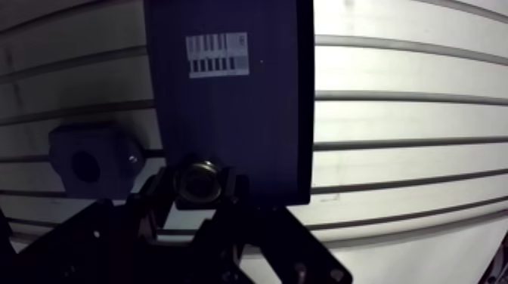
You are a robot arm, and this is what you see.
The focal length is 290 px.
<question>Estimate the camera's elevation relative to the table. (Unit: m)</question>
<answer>0.246 metres</answer>
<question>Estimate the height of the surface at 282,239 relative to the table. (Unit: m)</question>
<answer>0.163 metres</answer>
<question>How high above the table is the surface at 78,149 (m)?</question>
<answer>0.025 metres</answer>
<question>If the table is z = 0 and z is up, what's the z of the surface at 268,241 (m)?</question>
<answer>0.155 metres</answer>
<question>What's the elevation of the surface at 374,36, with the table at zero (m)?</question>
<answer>0.000 metres</answer>
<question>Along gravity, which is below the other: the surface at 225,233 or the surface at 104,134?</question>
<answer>the surface at 104,134</answer>
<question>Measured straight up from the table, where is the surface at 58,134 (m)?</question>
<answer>0.025 metres</answer>
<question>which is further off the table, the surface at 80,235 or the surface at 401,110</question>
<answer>the surface at 80,235</answer>
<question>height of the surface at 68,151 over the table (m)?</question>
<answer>0.025 metres</answer>
